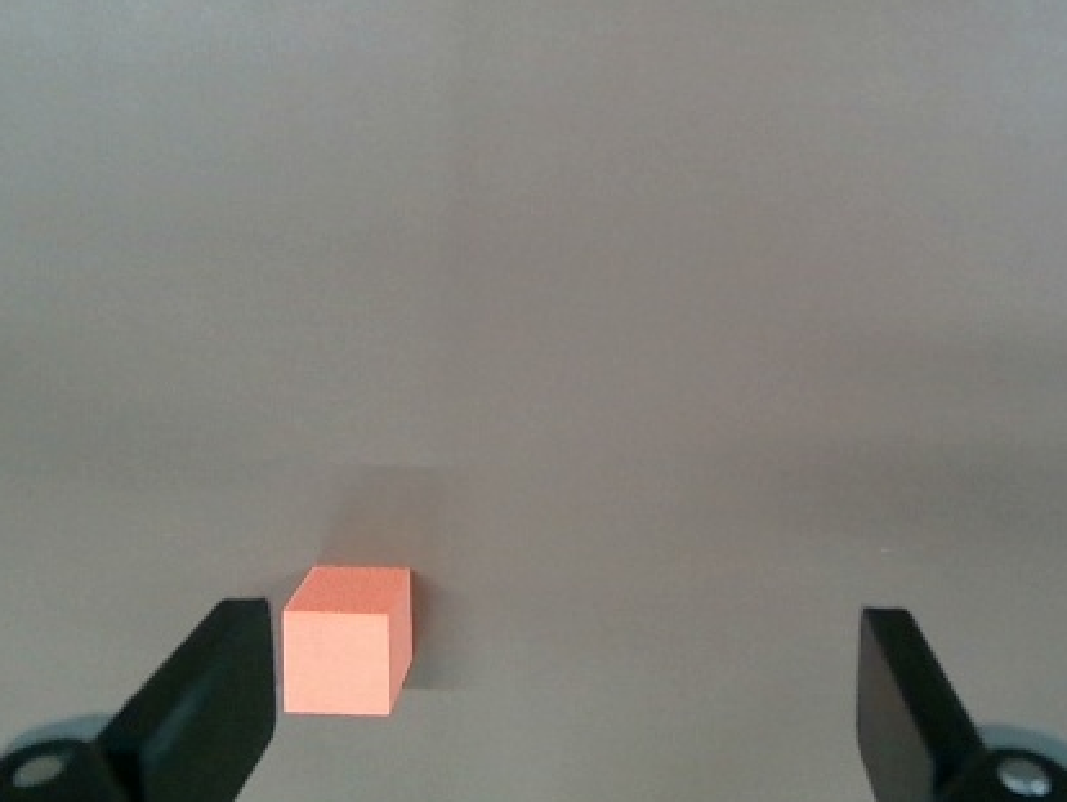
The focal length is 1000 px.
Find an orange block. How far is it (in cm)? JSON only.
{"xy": [344, 658], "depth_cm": 56.0}
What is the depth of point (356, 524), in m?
0.61
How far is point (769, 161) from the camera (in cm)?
57.5
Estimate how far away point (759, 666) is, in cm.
62.9
